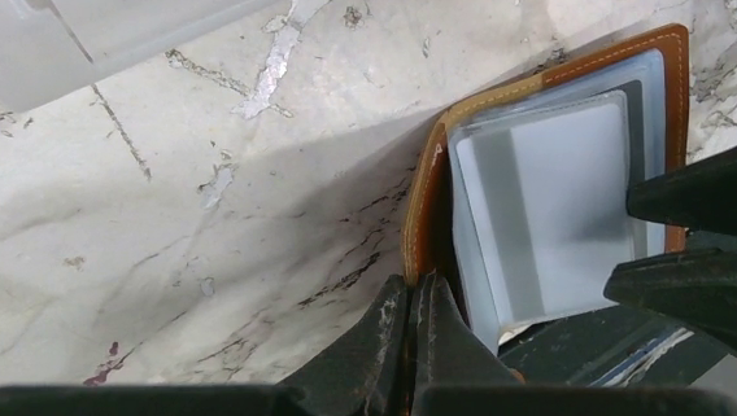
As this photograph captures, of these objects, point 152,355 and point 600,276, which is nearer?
point 152,355

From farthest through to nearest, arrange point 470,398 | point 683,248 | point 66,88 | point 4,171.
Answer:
point 683,248
point 4,171
point 66,88
point 470,398

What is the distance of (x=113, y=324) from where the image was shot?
15.8cm

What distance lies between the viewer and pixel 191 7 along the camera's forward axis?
0.348 ft

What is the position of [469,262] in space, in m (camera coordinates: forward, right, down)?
(0.190, 0.035, 0.019)

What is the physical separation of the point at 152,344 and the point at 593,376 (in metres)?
0.220

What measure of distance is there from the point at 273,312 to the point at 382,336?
8.6cm

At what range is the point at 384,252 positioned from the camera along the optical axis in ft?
0.622

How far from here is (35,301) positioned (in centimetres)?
14.7

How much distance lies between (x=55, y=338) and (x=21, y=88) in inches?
3.15

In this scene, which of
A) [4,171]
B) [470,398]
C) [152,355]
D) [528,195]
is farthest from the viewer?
[528,195]

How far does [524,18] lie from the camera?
0.180m

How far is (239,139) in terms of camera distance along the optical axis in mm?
154

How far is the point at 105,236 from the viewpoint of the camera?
149mm

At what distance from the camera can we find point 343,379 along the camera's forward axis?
0.080 metres

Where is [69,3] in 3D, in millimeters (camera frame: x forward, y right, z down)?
(90, -44, -30)

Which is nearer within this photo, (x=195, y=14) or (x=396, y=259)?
(x=195, y=14)

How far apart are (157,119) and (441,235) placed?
0.088 m

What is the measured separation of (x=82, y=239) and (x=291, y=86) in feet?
0.209

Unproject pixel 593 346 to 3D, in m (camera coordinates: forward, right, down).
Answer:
(0.273, 0.115, 0.071)

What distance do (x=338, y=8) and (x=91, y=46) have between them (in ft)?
0.233

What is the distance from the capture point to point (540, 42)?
0.612 feet

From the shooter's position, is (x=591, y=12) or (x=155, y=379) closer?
(x=155, y=379)
